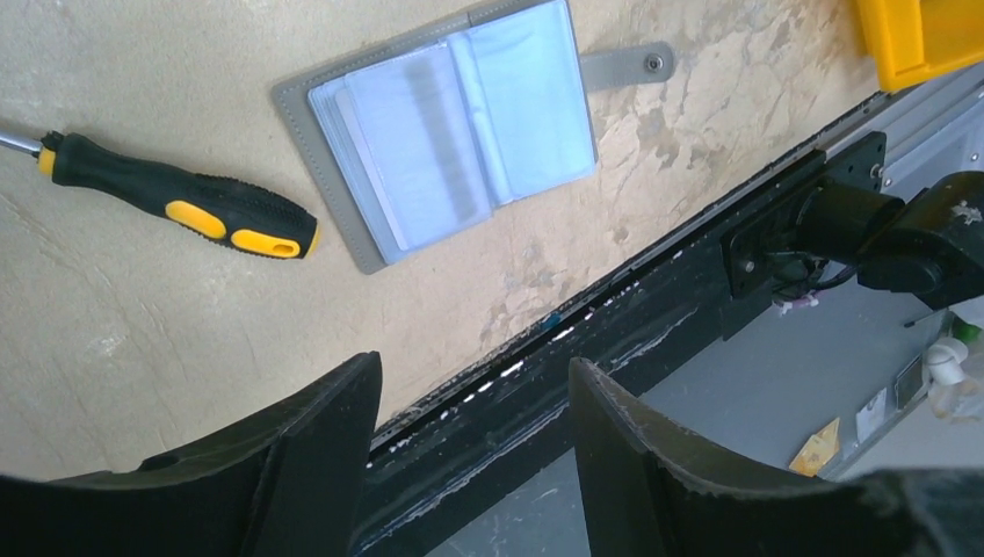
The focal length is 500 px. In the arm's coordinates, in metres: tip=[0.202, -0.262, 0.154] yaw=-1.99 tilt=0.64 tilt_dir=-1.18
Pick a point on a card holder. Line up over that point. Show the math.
Card holder: at (456, 127)
Spot straight below the gripper: (360, 235)
Offset right in the picture ~ 0.050 m
Offset up in the picture ~ 0.054 m
Picture right, in the arm's axes = (cos(yaw), sin(yaw)) = (cos(-1.99), sin(-1.99)) = (-0.407, -0.913)
Picture up, in the arm's axes = (-sin(yaw), cos(yaw)) = (0.913, -0.407)
Move = offset right * picture right + offset up * picture up = 0.050 * (-0.407, -0.913) + 0.054 * (0.913, -0.407) = (0.029, -0.068) m
New position = tip + move = (0.202, -0.262) + (0.029, -0.068) = (0.231, -0.330) m
Length of the move = sqrt(0.029**2 + (-0.068)**2) = 0.074 m
Lined up to begin with (within 0.02 m)? 0.074 >= 0.02, so no
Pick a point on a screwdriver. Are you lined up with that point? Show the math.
Screwdriver: at (237, 214)
Spot straight below the gripper: (360, 235)
Offset right in the picture ~ -0.056 m
Offset up in the picture ~ 0.024 m
Picture right, in the arm's axes = (cos(yaw), sin(yaw)) = (cos(-1.99), sin(-1.99)) = (-0.407, -0.913)
Picture up, in the arm's axes = (-sin(yaw), cos(yaw)) = (0.913, -0.407)
Move = offset right * picture right + offset up * picture up = -0.056 * (-0.407, -0.913) + 0.024 * (0.913, -0.407) = (0.045, 0.041) m
New position = tip + move = (0.202, -0.262) + (0.045, 0.041) = (0.247, -0.221) m
Length of the move = sqrt(0.045**2 + 0.041**2) = 0.061 m
Lined up (within 0.02 m)? 0.061 >= 0.02, so no
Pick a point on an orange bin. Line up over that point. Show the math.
Orange bin: at (924, 34)
Spot straight below the gripper: (360, 235)
Offset right in the picture ~ 0.415 m
Offset up in the picture ~ 0.114 m
Picture right, in the arm's axes = (cos(yaw), sin(yaw)) = (cos(-1.99), sin(-1.99)) = (-0.407, -0.913)
Picture up, in the arm's axes = (-sin(yaw), cos(yaw)) = (0.913, -0.407)
Move = offset right * picture right + offset up * picture up = 0.415 * (-0.407, -0.913) + 0.114 * (0.913, -0.407) = (-0.065, -0.425) m
New position = tip + move = (0.202, -0.262) + (-0.065, -0.425) = (0.137, -0.687) m
Length of the move = sqrt((-0.065)**2 + (-0.425)**2) = 0.430 m
Lined up to begin with (within 0.02 m)? 0.430 >= 0.02, so no
